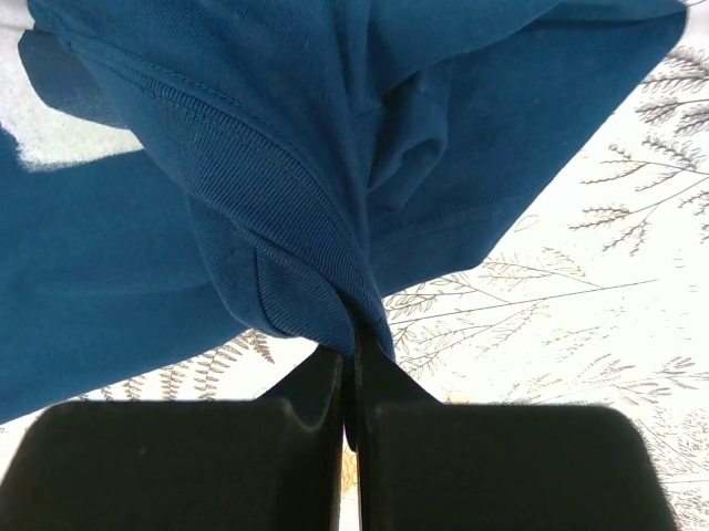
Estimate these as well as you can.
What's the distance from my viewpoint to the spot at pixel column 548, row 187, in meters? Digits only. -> 0.175
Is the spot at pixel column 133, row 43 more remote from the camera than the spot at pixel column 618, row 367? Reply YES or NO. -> NO
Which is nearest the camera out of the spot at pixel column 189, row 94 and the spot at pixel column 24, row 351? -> spot at pixel column 189, row 94
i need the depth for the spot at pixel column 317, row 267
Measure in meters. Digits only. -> 0.119
